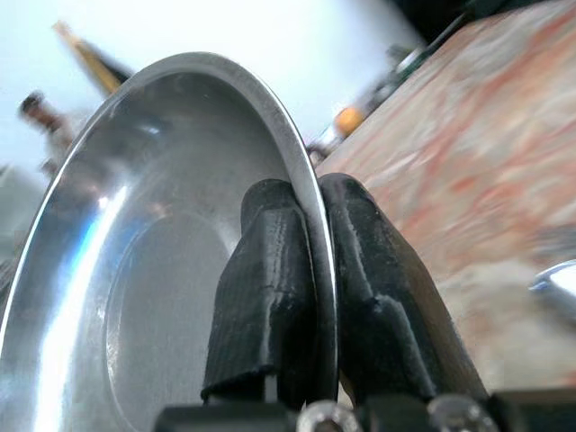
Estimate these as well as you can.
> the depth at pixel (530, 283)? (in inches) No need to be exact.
Measured from the camera, pixel (530, 283) is 9in away.
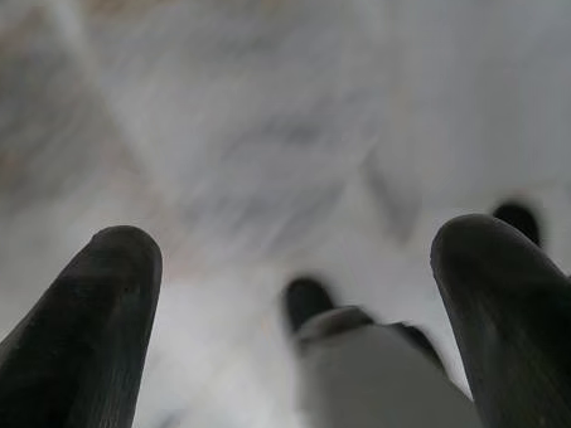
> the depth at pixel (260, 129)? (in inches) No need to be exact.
Measured from the camera, pixel (260, 129) is 25in away.
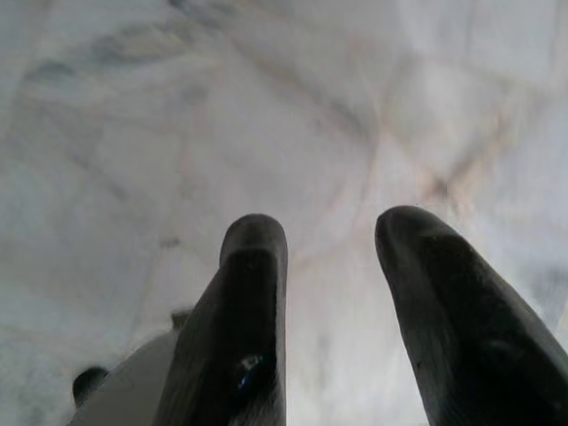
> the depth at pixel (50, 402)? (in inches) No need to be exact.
Measured from the camera, pixel (50, 402) is 25in away.
